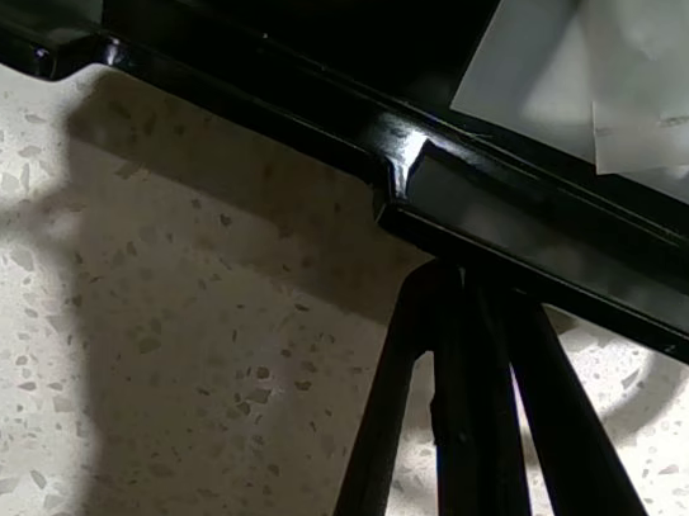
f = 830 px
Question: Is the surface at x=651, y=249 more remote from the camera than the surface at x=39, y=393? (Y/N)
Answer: N

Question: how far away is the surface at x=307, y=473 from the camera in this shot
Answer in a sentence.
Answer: I'd say 19.8 centimeters.

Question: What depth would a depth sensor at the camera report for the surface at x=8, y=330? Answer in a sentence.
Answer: The depth is 18.8 centimeters.

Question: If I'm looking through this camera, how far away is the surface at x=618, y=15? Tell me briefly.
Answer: About 12.8 centimeters from the camera.

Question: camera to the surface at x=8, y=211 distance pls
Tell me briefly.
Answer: Looks like 17.5 centimeters.

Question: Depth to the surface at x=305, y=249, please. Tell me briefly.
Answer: Roughly 17.3 centimeters from the viewpoint.

